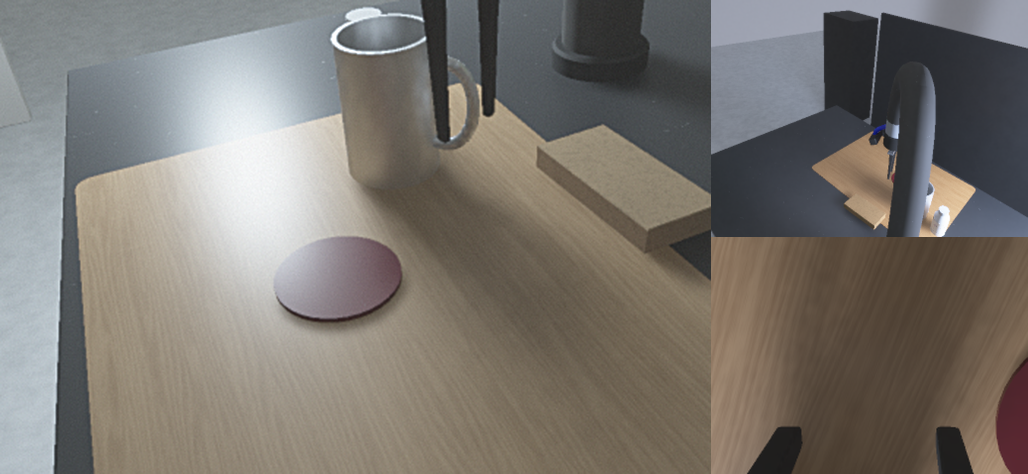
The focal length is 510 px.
Query: What's the distance from my viewpoint to the surface at column 922, row 414? Reply in plain English.
Result: The camera is 22.8 centimeters from the surface at column 922, row 414.
Query: What's the distance from my viewpoint to the surface at column 955, row 329? Reply in plain English.
Result: The camera is 21.5 centimeters from the surface at column 955, row 329.
Query: What's the distance from my viewpoint to the surface at column 847, row 363? Reply in plain English.
Result: The camera is 22.4 centimeters from the surface at column 847, row 363.
Query: What's the distance from my viewpoint to the surface at column 815, row 404? Reply in plain English.
Result: The camera is 23.2 centimeters from the surface at column 815, row 404.
Query: What's the distance from my viewpoint to the surface at column 967, row 426? Reply in plain English.
Result: The camera is 22.8 centimeters from the surface at column 967, row 426.
